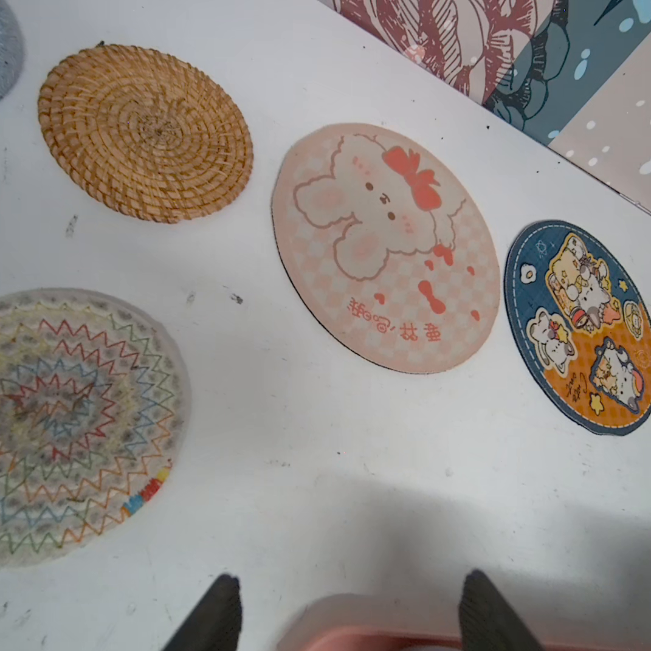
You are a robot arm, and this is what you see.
<question>Which way and how far, on each of its three axes, should the hand travel to reach the straw coaster near (145, 132)? In centimeters, please. No need to be exact.</question>
<answer>left by 11, then up by 9, then forward by 19</answer>
<question>The cream coaster near (30, 426), left or right of the fingertips, and how much? In centimeters, please. No need to be exact.</question>
<answer>left by 13</answer>
<question>What's the along-axis gap between the gripper tips and the cream coaster near (30, 426)? In centimeters, please. No need to be exact. Number only.</question>
<answer>8</answer>
